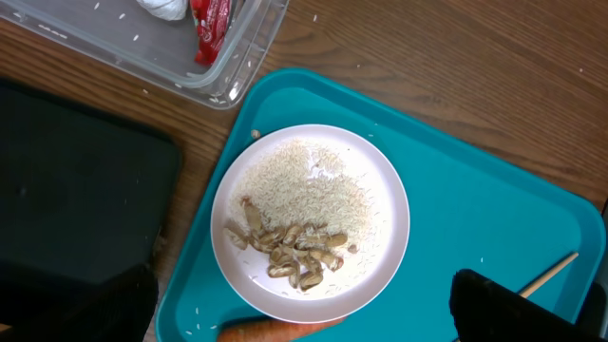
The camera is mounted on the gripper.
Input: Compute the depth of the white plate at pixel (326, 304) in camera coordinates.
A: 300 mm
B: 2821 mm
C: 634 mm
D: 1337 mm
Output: A: 300 mm
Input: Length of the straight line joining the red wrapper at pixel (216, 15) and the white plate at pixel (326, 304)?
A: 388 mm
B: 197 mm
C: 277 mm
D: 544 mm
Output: C: 277 mm
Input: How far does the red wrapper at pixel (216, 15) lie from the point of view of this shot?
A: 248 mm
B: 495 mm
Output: A: 248 mm
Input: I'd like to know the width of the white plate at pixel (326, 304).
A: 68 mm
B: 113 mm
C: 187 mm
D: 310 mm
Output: C: 187 mm
